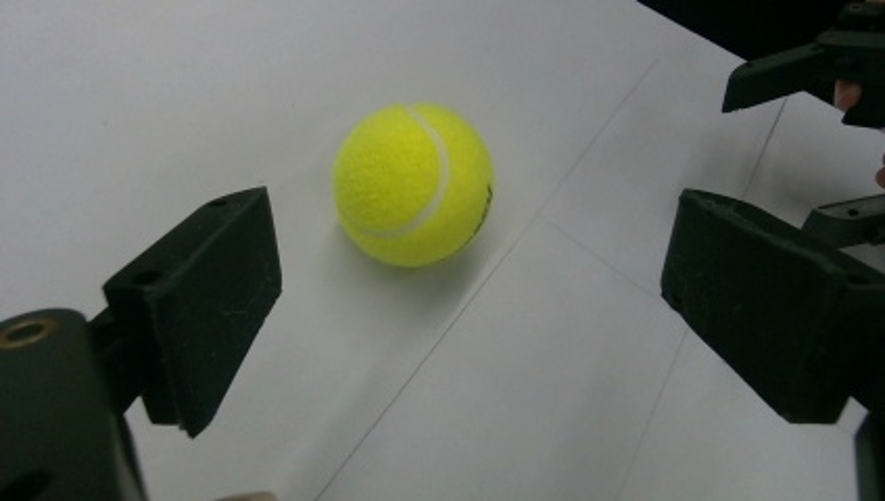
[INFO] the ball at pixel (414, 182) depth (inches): 6.2
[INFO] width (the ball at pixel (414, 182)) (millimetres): 60
